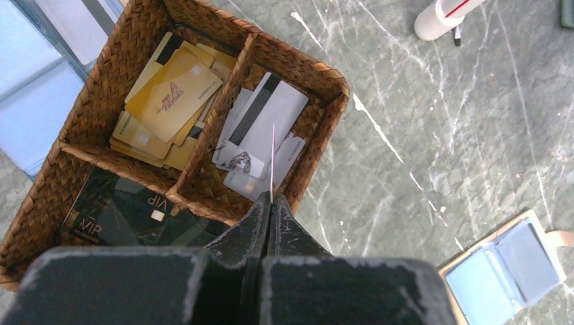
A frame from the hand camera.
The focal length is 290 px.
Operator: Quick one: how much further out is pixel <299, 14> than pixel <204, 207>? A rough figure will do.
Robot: 9 cm
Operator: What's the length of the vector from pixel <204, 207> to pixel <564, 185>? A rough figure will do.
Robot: 45 cm
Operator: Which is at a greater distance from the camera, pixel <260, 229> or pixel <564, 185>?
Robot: pixel <564, 185>
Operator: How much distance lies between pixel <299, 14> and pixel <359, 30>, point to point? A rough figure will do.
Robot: 7 cm
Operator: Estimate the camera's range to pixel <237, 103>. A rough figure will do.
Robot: 31 cm
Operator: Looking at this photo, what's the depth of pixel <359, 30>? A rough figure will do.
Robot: 33 cm
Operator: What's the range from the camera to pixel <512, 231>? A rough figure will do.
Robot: 35 cm
